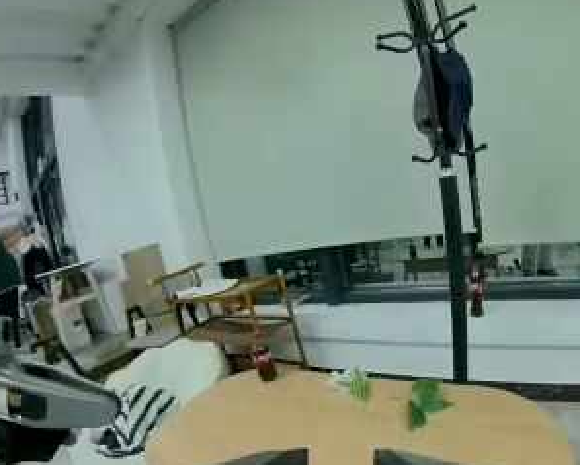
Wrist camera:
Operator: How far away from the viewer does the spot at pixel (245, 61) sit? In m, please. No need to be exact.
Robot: Approx. 1.8 m
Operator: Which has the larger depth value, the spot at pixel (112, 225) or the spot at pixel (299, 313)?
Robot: The spot at pixel (112, 225)
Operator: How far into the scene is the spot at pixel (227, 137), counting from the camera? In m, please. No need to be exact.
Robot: Approx. 1.9 m
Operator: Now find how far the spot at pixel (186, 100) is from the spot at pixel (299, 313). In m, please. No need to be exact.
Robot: Approx. 1.7 m
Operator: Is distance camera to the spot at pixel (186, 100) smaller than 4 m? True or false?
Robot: True
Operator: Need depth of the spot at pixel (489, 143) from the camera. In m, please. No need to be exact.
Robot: Approx. 1.1 m
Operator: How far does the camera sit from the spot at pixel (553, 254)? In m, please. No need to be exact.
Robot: Approx. 1.0 m
